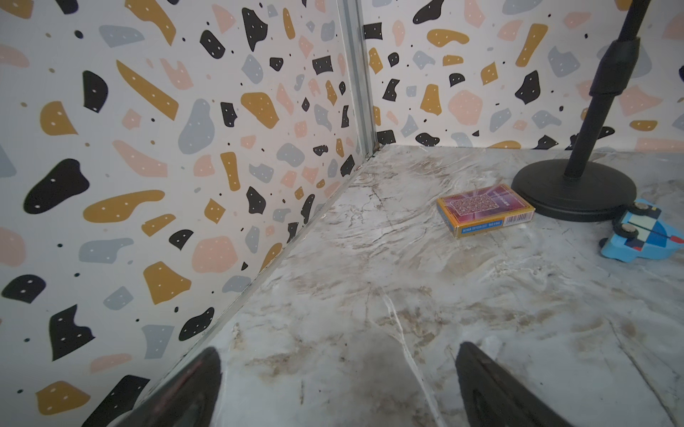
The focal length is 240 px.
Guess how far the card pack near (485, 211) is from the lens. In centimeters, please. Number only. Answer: 28.8
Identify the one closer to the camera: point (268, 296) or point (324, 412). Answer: point (324, 412)
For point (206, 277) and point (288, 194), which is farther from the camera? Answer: point (288, 194)
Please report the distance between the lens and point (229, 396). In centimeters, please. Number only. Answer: 21.8
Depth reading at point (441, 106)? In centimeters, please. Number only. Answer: 46.6
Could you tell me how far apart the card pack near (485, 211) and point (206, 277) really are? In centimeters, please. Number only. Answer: 36.7
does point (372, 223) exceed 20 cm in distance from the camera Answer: yes
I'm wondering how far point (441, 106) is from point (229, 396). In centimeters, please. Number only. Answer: 53.0
